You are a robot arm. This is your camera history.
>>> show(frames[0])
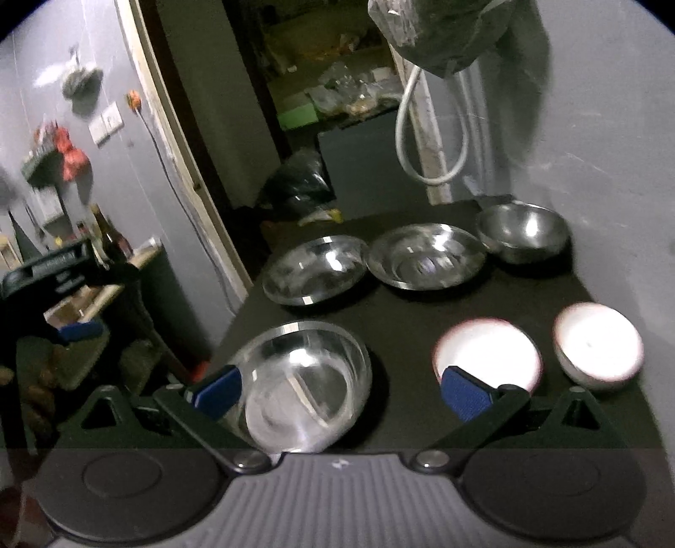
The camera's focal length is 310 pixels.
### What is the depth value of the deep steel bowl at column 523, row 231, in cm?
Approx. 37.4 cm

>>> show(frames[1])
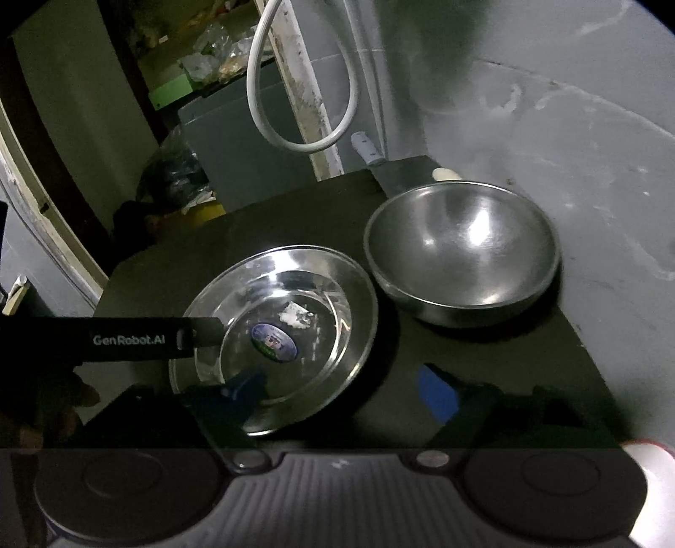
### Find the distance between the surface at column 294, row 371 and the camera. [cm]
Approx. 20.6 cm

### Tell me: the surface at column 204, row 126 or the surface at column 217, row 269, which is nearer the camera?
The surface at column 217, row 269

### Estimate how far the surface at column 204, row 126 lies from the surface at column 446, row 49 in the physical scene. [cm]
Approx. 86.5 cm

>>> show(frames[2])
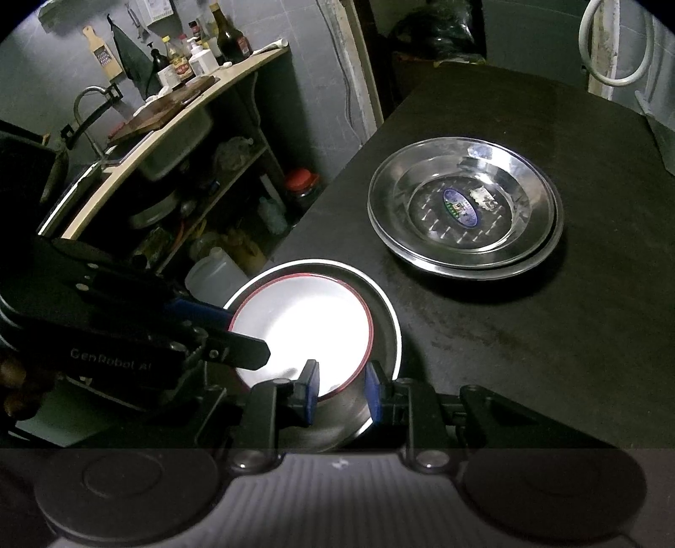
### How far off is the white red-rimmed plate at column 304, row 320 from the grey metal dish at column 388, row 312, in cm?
Approx. 5.1 cm

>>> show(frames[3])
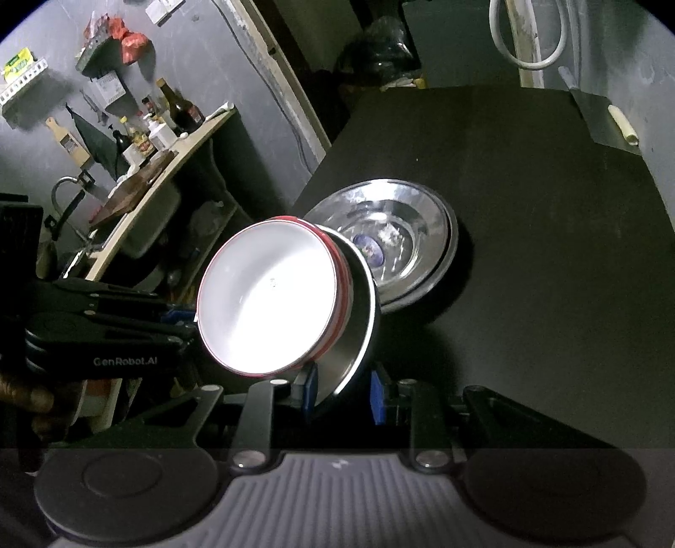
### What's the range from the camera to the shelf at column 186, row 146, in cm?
Approx. 90.6 cm

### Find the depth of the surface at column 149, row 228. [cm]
Approx. 90.6 cm

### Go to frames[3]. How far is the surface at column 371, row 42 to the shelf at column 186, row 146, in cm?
Approx. 124.4 cm

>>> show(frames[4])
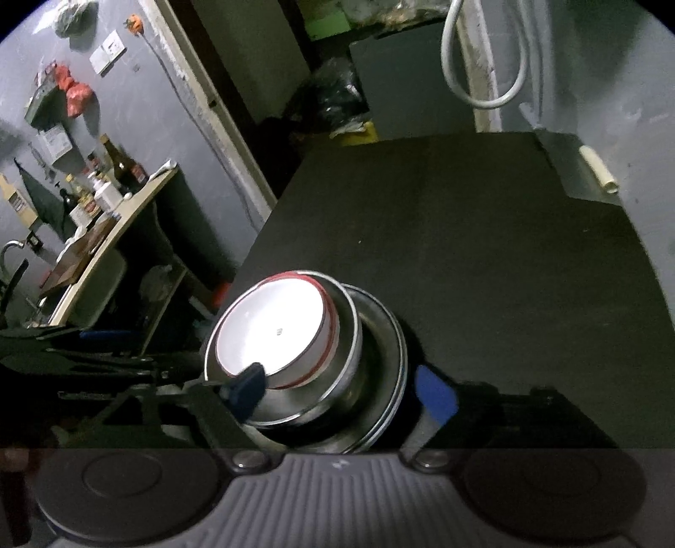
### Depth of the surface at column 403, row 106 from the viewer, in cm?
Approx. 97.6 cm

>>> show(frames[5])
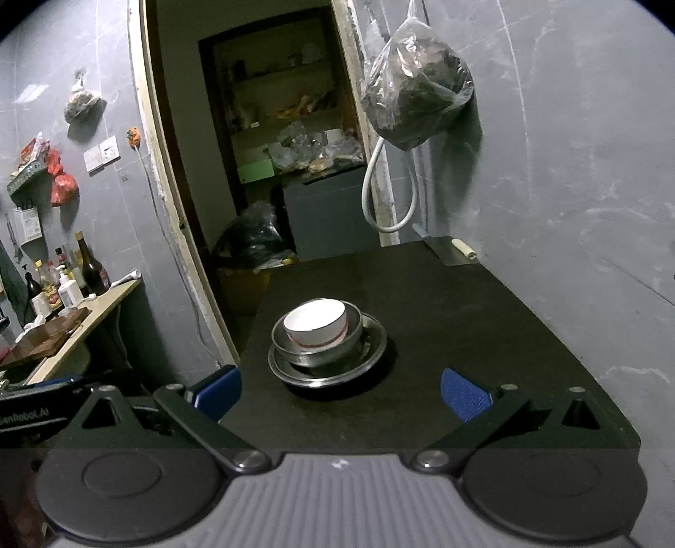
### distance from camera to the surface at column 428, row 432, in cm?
Approx. 30.3 cm

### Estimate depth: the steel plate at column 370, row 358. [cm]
Approx. 39.7 cm

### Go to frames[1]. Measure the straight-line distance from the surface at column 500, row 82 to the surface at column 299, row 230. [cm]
Approx. 23.5 cm

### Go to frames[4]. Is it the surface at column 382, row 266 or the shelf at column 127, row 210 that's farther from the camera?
The shelf at column 127, row 210

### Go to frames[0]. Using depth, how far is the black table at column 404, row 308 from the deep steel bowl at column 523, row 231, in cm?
Approx. 20.2 cm

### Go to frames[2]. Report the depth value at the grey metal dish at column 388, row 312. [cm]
Approx. 16.5 cm

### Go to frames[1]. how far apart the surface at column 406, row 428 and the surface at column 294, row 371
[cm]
Approx. 8.5 cm

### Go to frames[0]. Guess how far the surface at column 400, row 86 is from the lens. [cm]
Approx. 112.2 cm

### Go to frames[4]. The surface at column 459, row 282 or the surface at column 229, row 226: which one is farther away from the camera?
The surface at column 229, row 226

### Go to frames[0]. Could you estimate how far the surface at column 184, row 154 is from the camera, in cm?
Approx. 84.5 cm

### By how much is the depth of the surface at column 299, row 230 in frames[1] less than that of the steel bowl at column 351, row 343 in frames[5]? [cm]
7.9 cm

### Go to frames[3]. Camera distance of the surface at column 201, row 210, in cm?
Approx. 119.9 cm

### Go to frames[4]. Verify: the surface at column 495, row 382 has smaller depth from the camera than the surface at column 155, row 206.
Yes

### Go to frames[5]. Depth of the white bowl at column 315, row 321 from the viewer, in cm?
Approx. 40.4 cm

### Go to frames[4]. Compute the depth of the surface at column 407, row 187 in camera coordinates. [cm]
Approx. 38.6 cm

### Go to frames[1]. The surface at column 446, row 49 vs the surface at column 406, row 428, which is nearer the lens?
The surface at column 406, row 428

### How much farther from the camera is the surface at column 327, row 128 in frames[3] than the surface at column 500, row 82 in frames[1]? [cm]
88.6 cm

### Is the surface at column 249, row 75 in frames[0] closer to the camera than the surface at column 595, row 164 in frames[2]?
No

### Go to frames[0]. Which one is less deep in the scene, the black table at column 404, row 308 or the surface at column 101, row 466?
The surface at column 101, row 466

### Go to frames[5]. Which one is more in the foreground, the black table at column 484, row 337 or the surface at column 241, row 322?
The black table at column 484, row 337

